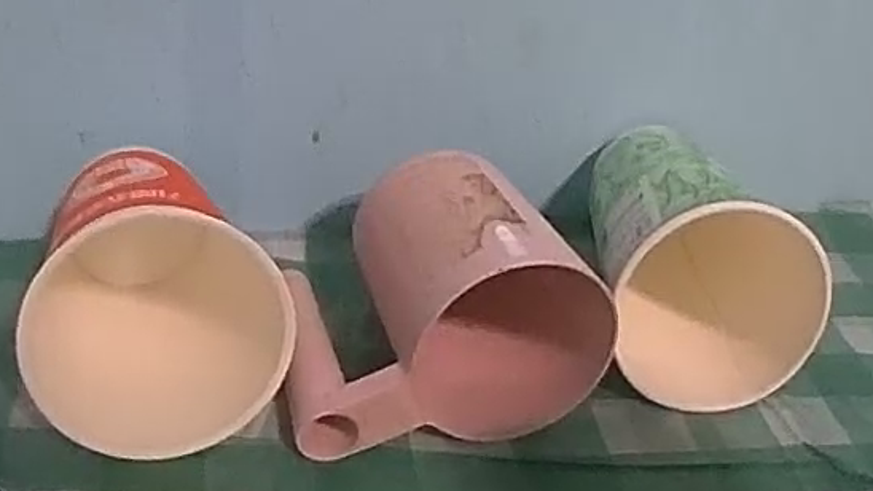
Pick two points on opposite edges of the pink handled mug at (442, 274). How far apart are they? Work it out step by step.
True span ≈ 10.7 cm
Opposite edges: (428, 154), (461, 437)
Span in pixels = sqrt((461 - 428)^2 + (437 - 154)^2) = 285 px
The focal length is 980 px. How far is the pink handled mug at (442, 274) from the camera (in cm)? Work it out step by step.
Distance = focal length * true span / span in pixels = 980 * 10.7 / 285 = 36.8 cm
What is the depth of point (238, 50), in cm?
40.4
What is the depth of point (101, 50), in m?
0.389
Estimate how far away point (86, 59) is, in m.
0.389
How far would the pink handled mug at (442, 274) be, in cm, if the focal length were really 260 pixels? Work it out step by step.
Distance = focal length * true span / span in pixels = 260 * 10.7 / 285 = 9.8 cm
